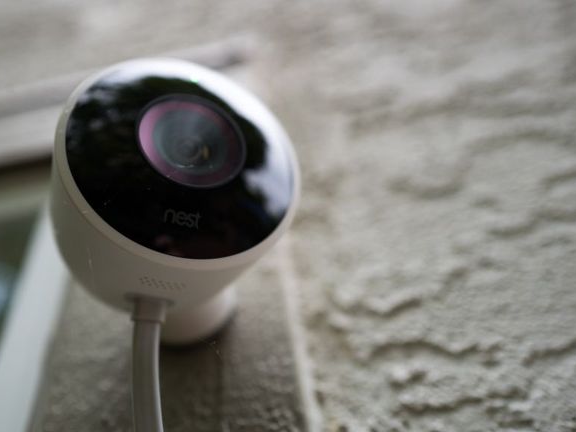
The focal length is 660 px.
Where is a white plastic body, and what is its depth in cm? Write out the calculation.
Location: (133, 259)
Opposite edges: (73, 271), (291, 147)
Size in the image = √((291 - 73)² + (271 - 147)²) = 251 px
True size ≈ 6.9 cm
Distance = focal length · true size / size in the image = 660 · 6.9 / 251 = 18.1 cm
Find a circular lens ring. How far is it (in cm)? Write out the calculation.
Location: (204, 111)
Opposite edges: (140, 114), (242, 167)
Size in the image = √((242 - 140)² + (167 - 114)²) = 115 px
True size ≈ 3.4 cm
Distance = focal length · true size / size in the image = 660 · 3.4 / 115 = 19.5 cm
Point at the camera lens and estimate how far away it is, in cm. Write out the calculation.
Location: (191, 141)
Opposite edges: (142, 114), (240, 168)
Size in the image = √((240 - 142)² + (168 - 114)²) = 112 px
True size ≈ 3.3 cm
Distance = focal length · true size / size in the image = 660 · 3.3 / 112 = 19.4 cm
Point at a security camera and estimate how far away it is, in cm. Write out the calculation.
Location: (168, 189)
Opposite edges: (152, 59), (188, 339)
Size in the image = √((188 - 152)² + (339 - 59)²) = 282 px
True size ≈ 8.0 cm
Distance = focal length · true size / size in the image = 660 · 8.0 / 282 = 18.7 cm
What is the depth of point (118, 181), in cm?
18.0
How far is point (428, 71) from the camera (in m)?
0.304
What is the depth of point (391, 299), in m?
0.236
